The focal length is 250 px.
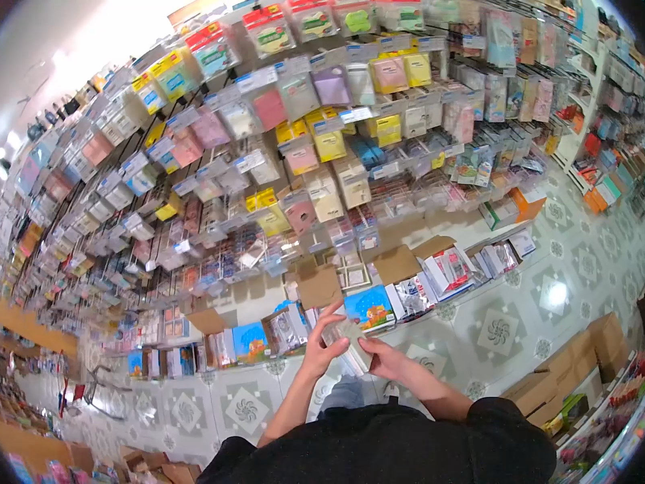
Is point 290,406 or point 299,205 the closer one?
point 290,406

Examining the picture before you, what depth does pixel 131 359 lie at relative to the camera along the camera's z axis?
1.545 metres

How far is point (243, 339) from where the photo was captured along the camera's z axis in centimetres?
139.8

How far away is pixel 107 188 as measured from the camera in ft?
1.704

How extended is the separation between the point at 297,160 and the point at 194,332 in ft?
4.715

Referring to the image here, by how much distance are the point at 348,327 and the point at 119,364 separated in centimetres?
260.9

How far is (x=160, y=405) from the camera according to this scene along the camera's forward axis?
4.794 ft

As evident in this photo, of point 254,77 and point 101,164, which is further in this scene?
point 101,164

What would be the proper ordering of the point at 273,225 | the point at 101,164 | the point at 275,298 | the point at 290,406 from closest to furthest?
1. the point at 290,406
2. the point at 101,164
3. the point at 273,225
4. the point at 275,298

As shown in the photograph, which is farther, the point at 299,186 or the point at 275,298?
the point at 275,298

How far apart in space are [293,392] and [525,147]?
57.42 inches

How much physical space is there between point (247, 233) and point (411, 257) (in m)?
0.916

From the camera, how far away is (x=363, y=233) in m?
1.078

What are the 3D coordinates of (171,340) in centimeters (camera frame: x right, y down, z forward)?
(-113.6, 74.1, 150.2)

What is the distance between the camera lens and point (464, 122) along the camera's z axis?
66.6cm

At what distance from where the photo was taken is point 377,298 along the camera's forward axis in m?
1.336

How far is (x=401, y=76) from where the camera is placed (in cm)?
55.1

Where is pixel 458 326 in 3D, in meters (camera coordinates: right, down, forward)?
(0.860, 0.529, 1.335)

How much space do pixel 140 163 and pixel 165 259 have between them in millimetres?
643

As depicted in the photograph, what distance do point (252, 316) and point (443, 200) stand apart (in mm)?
1347

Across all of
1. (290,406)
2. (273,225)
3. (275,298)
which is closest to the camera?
(290,406)

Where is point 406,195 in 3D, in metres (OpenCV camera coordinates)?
(0.401, -0.222, 1.123)

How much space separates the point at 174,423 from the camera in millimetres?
1365
